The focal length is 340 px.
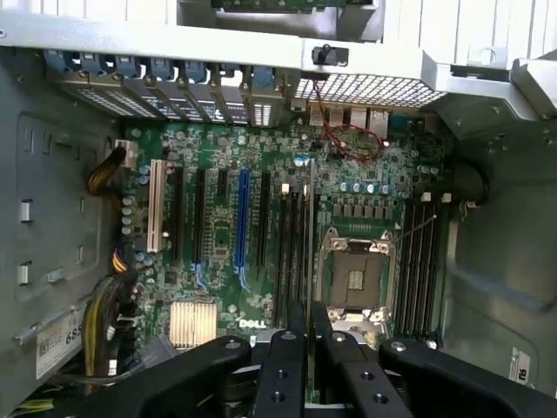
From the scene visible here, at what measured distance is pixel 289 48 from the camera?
0.588 ft

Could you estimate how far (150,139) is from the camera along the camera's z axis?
1.066 feet

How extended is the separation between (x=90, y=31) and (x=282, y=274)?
0.24 meters

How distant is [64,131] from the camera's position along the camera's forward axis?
9.45 inches

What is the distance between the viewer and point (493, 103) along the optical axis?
21.5 centimetres

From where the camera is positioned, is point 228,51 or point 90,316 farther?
point 90,316

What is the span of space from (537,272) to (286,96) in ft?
0.71

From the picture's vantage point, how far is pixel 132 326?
1.080ft

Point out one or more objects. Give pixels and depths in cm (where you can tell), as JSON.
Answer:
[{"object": "ram", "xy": [311, 225]}, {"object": "socket", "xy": [357, 279], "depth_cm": 34.2}]

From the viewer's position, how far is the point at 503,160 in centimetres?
27.6

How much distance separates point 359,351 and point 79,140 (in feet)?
0.84

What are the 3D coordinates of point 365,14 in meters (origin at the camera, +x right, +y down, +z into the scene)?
(0.083, -0.187, 0.319)

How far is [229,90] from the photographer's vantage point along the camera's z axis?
21.9cm

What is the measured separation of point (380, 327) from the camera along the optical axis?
345 millimetres

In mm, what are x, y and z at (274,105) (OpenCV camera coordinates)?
(-2, -77, 247)

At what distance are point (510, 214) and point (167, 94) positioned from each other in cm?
27.8

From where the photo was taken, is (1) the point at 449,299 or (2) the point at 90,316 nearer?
(2) the point at 90,316
